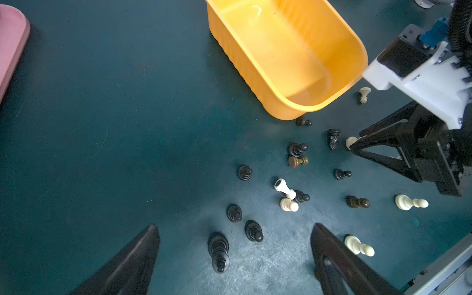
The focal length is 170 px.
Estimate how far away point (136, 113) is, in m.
0.234
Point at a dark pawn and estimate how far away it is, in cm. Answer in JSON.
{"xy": [253, 228], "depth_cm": 20.5}
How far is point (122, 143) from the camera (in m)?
0.221
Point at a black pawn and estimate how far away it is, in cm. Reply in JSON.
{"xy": [244, 171], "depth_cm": 21.1}
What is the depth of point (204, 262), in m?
0.199
